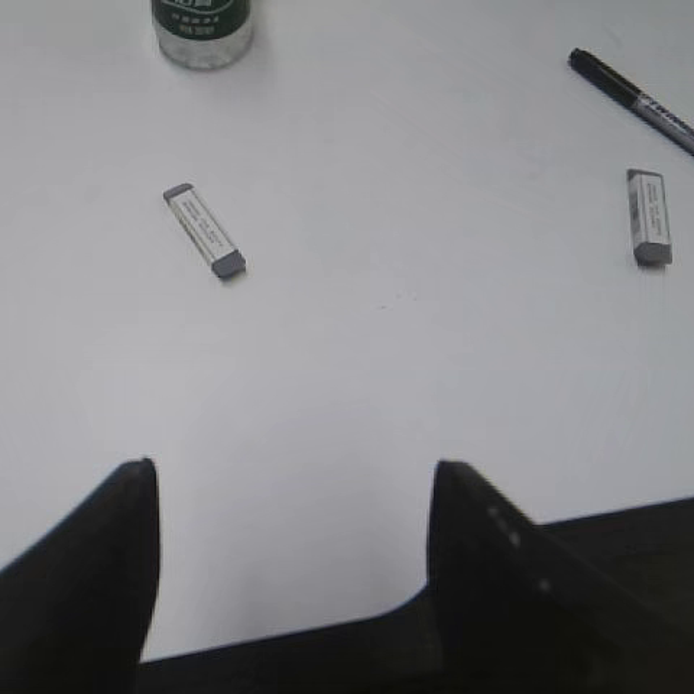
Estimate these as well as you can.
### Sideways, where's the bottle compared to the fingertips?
Roughly 4.5 cm left.

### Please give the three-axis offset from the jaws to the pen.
19.8 cm right, 5.0 cm up and 34.6 cm forward to get there.

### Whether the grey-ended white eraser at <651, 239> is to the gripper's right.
Yes.

